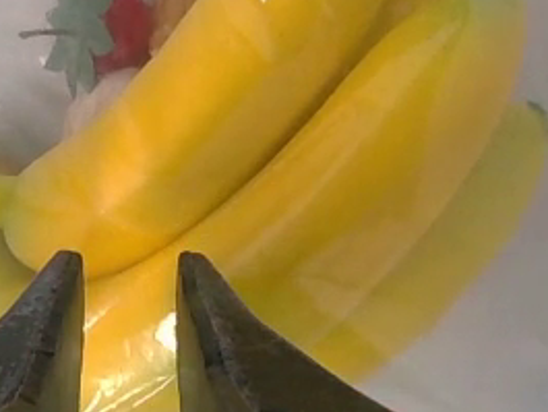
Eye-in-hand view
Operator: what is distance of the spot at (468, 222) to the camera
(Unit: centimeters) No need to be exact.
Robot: The spot at (468, 222) sits about 20 cm away.
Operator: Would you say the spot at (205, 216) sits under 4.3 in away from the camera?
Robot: No
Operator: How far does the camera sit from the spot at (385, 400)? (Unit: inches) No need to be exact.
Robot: Its depth is about 11 in.
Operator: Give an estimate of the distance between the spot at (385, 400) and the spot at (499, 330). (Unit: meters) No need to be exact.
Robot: roughly 0.04 m
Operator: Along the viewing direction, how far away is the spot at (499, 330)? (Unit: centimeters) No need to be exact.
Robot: Its depth is about 27 cm.
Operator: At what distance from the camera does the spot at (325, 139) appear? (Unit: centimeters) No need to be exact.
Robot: I'd say 17 cm.
